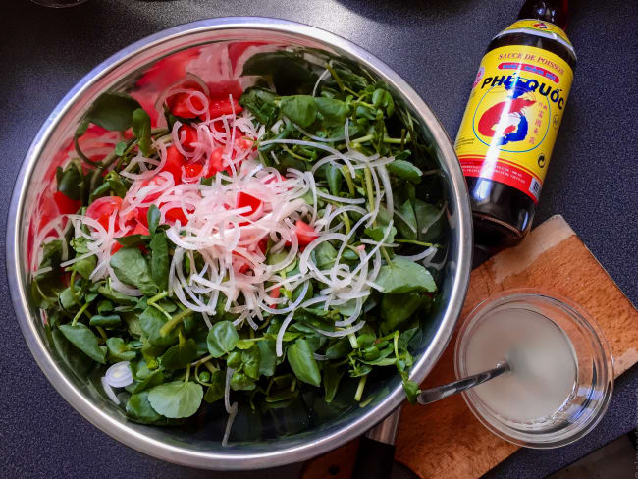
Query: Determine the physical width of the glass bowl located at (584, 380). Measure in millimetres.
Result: 120 millimetres.
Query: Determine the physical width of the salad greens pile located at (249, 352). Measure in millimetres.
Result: 289 millimetres.
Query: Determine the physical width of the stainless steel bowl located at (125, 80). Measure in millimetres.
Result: 315 millimetres.
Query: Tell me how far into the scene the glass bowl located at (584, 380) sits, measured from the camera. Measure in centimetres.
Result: 62.7 centimetres.
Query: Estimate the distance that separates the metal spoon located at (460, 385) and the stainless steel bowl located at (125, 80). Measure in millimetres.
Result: 328 millimetres.
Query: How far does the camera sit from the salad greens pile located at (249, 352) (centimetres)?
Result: 51.5 centimetres.
